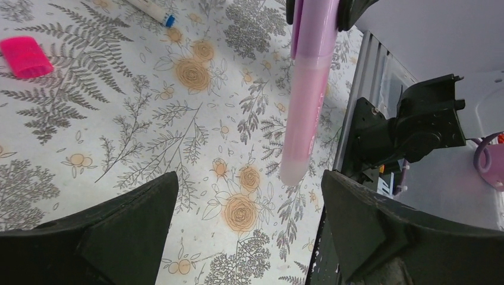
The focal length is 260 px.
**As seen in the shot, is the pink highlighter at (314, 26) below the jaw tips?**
no

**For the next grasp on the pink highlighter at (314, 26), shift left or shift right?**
right

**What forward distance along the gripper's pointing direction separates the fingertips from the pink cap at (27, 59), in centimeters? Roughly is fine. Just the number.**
11

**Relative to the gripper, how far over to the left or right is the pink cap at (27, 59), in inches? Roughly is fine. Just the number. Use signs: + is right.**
-7

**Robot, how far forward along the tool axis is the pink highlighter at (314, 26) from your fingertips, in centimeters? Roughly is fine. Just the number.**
3

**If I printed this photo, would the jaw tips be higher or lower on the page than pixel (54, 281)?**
higher

